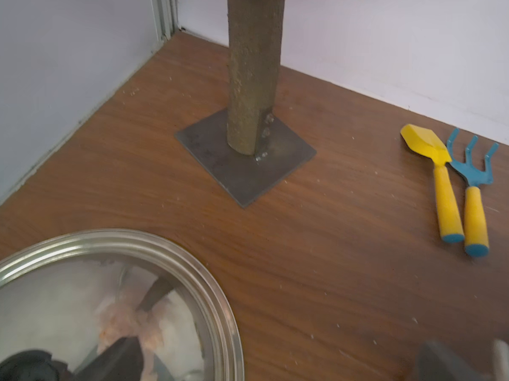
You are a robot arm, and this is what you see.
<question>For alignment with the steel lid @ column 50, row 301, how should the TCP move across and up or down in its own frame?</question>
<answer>19.6 centimetres left, then 11.8 centimetres down</answer>
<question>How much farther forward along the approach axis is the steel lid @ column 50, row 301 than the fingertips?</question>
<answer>Around 11.3 centimetres</answer>
